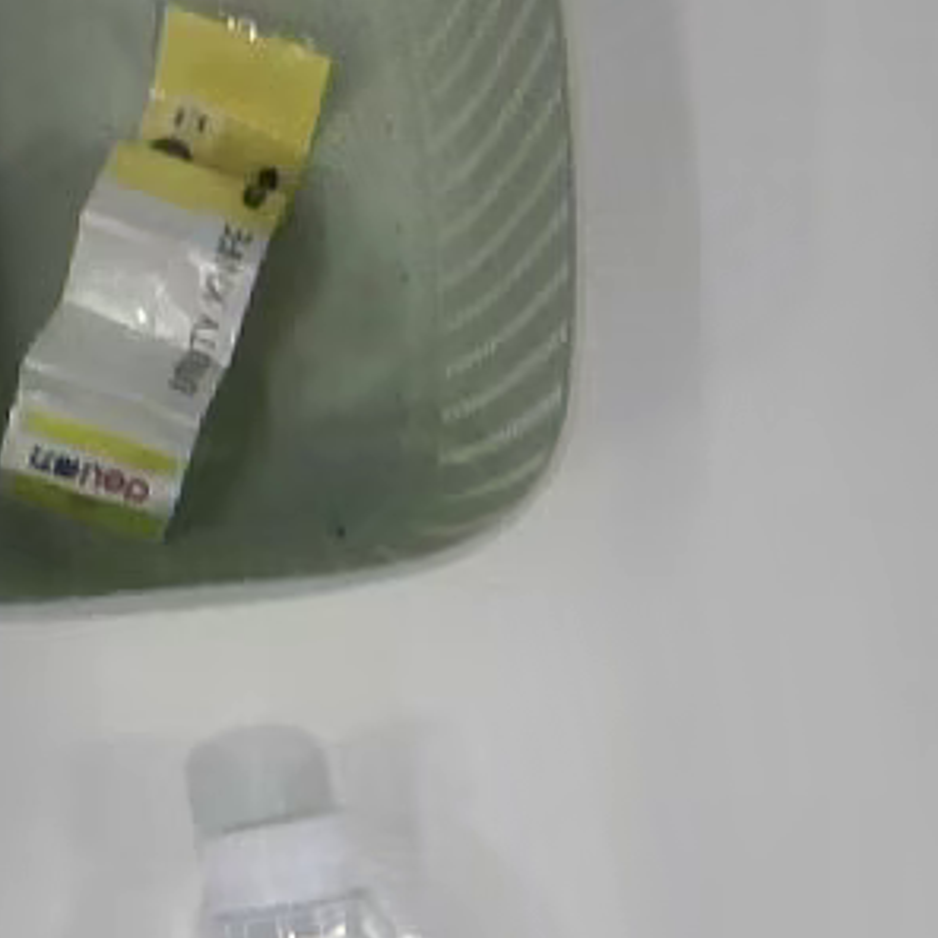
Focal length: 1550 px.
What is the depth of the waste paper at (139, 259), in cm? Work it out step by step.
Actual span ≈ 3.9 cm
Endpoints: (76, 235), (251, 302)
Apparent span = √((251 - 76)² + (302 - 235)²) = 187 px
Distance from the camera = focal length · actual span / apparent span = 1550 · 3.9 / 187 = 32.3 cm
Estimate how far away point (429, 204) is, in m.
0.359
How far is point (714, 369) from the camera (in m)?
0.363
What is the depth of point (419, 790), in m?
0.354
